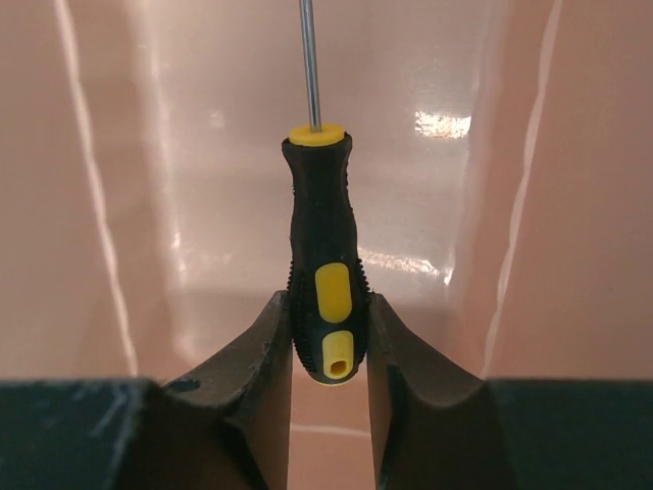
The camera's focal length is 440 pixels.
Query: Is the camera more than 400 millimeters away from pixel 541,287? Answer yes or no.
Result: no
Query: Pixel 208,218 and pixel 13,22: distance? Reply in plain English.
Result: Somewhere around 119 millimeters.
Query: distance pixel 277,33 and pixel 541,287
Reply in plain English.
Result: I'd say 160 millimeters.
